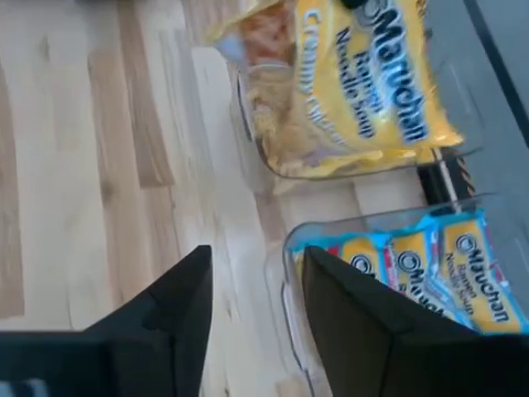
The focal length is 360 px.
Please report the left/right offset of the yellow Maruchan packet at pixel (468, 270) from the gripper. In inches, please.
=> Right 9.9 inches
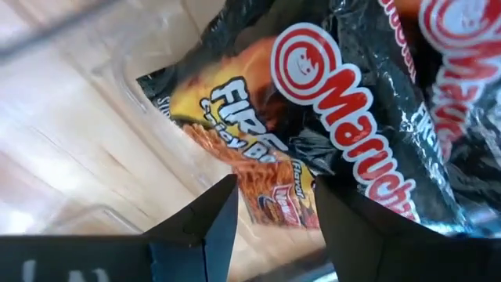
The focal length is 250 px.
Please report the left/right offset of the dark maroon-black noodle packet at pixel (347, 121) from the gripper. In inches, please.
=> Right 0.8 inches
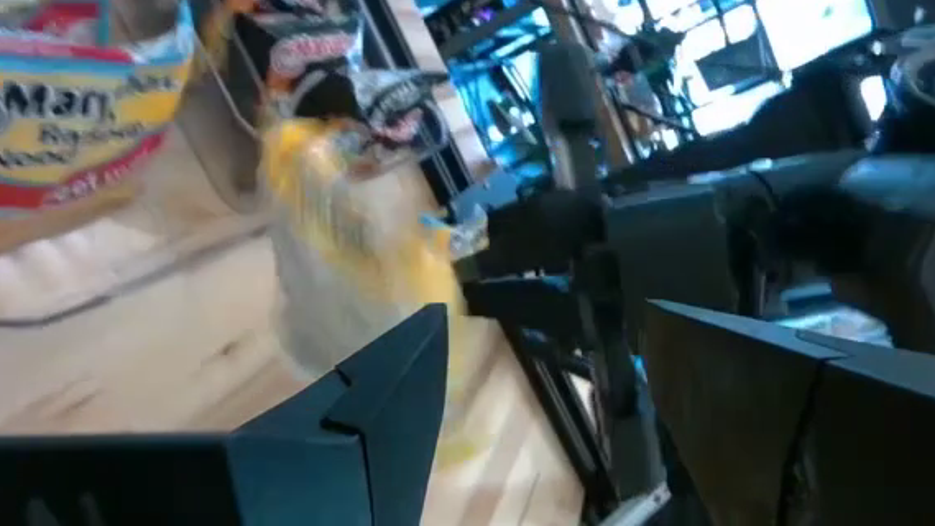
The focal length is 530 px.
Please report the left/right offset of the yellow Maruchan packet at pixel (71, 104) from the gripper. In inches, please.
=> Left 7.0 inches
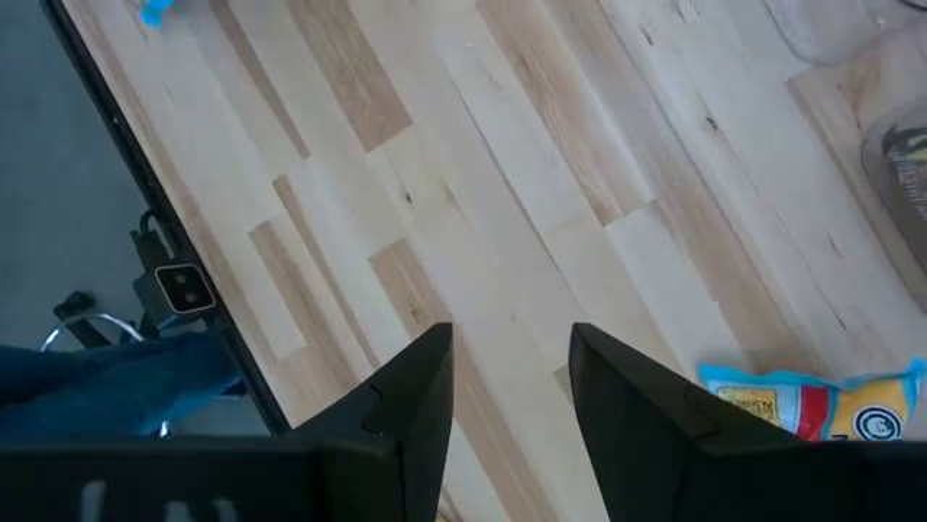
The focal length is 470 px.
Please report the left/right offset of the yellow Maruchan packet from the gripper. In inches, please.
=> Right 8.5 inches
